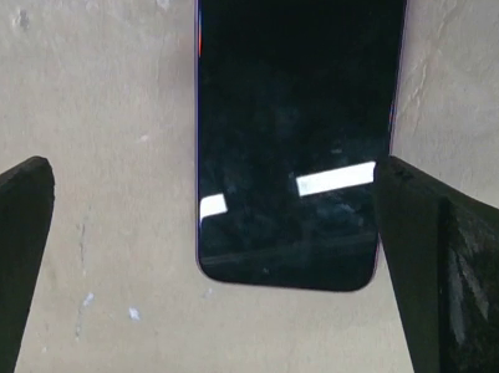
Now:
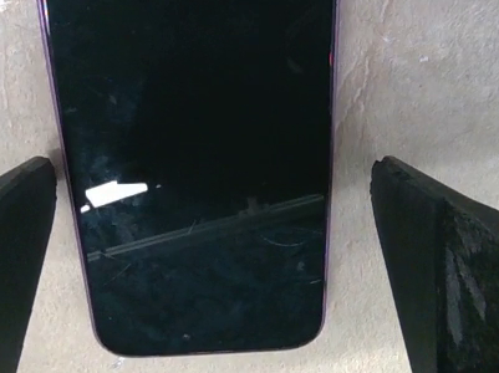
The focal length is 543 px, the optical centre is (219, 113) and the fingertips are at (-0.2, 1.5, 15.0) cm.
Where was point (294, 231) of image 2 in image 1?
[358, 192]
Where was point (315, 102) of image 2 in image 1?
[383, 94]
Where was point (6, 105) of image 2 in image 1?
[157, 76]
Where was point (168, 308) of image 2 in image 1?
[255, 244]
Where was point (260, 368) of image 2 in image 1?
[319, 313]
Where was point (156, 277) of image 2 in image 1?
[248, 217]
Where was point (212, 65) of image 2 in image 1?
[310, 58]
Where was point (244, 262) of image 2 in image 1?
[317, 213]
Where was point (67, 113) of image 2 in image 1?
[203, 84]
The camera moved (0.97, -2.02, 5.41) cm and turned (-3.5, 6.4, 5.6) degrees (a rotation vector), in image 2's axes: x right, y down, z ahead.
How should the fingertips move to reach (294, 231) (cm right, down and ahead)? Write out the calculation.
In image 1: (358, 192)
Lens distortion: small
Corrected for the turn = (358, 192) rotated by (3.5, -6.4, -5.6) degrees = (300, 146)
Shift in y = 146 - 231 = -85 px
Pixels from centre = 146 - 113 = 33 px
Depth = (focal length * move down - pixels from centre * move ahead) / shift = (543 * (-2.02) - 33 * 5.41) / (-85) = (-1096.86 - 178.53) / (-85) = -1275.39 / (-85) = 15.0 cm
Right of the camera = (x - centre x) * depth / focal length = (294 - 219) * 15.0 / 543 = 2.1 cm
Down from the camera = (y - centre y) * depth / focal length = (231 - 113) * 15.0 / 543 = 3.3 cm
From the fingertips = (right, down, depth) - fingertips = (2.1, 3.3, 15.0) - (-0.2, 1.5, 15.0) = (2.3, 1.8, 0.0) cm
Would the fingertips close on that exact spot? maybe
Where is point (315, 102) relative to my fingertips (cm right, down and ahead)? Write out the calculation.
In image 1: (383, 94)
Lens distortion: small
Corrected for the turn = (383, 94) rotated by (3.5, -6.4, -5.6) degrees = (315, 49)
Shift in y = 49 - 102 = -53 px
Pixels from centre = 49 - 113 = -64 px
Depth = (focal length * move down - pixels from centre * move ahead) / shift = (543 * (-2.02) - (-64) * 5.41) / (-53) = (-1096.86 - (-346.24)) / (-53) = -750.62 / (-53) = 14.2 cm
Right of the camera = (x - centre x) * depth / focal length = (315 - 219) * 14.2 / 543 = 2.5 cm
Down from the camera = (y - centre y) * depth / focal length = (102 - 113) * 14.2 / 543 = -0.3 cm
From the fingertips = (right, down, depth) - fingertips = (2.5, -0.3, 14.2) - (-0.2, 1.5, 15.0) = (2.7, -1.8, -0.8) cm
Would the fingertips close on that exact spot? maybe
